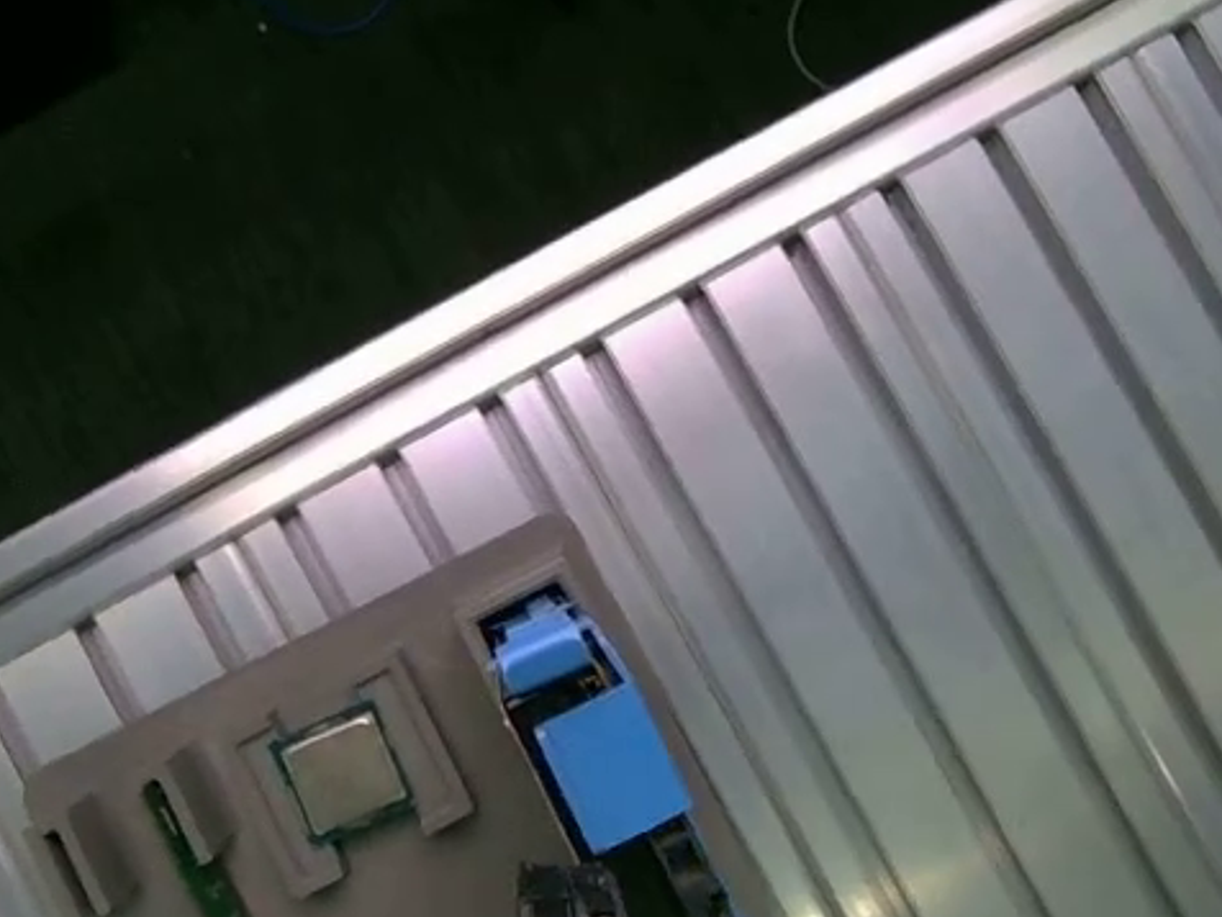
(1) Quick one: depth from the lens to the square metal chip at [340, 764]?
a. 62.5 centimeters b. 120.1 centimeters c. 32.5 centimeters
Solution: c
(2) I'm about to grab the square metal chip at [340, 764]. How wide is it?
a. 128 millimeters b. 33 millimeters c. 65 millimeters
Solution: b
